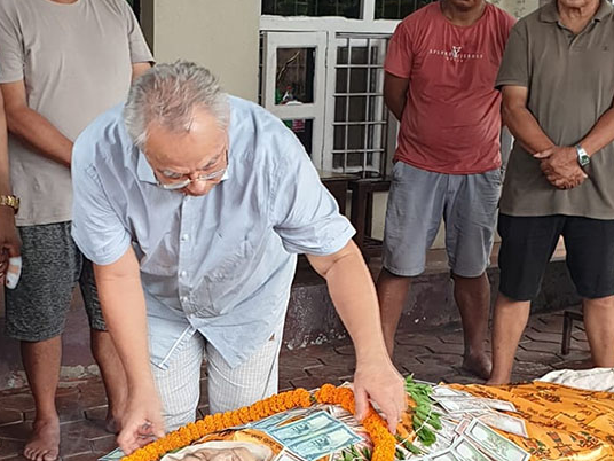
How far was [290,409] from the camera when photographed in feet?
10.2

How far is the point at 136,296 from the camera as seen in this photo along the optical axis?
117 inches

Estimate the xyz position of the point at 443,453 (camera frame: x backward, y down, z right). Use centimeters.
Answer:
(-300, 55, 34)

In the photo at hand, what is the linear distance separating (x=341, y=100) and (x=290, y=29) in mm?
646

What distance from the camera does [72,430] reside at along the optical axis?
4.86m

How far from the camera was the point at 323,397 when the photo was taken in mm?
3139

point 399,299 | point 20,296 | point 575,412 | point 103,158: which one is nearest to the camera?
point 103,158

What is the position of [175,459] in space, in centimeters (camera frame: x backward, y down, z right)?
(-280, 53, -31)

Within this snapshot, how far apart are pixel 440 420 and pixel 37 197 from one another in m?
1.92

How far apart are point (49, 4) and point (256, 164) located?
1812mm

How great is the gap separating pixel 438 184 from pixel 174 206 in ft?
9.25

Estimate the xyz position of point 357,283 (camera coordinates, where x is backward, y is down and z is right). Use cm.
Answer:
(-290, 13, 12)

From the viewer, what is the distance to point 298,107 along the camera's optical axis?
7.34 metres

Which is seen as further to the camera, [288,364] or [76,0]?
[288,364]

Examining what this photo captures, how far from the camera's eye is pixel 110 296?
2946mm

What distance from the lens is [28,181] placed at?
14.3 feet

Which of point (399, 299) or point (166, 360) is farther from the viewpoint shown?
point (399, 299)

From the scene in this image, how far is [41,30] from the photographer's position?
14.2 ft

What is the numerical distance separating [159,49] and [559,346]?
8.75 feet

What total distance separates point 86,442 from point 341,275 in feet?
7.12

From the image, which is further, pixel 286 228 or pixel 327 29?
pixel 327 29

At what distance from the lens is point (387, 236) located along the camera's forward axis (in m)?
5.67

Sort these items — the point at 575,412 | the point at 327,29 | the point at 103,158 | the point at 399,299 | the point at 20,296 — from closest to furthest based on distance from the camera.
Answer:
the point at 103,158, the point at 575,412, the point at 20,296, the point at 399,299, the point at 327,29
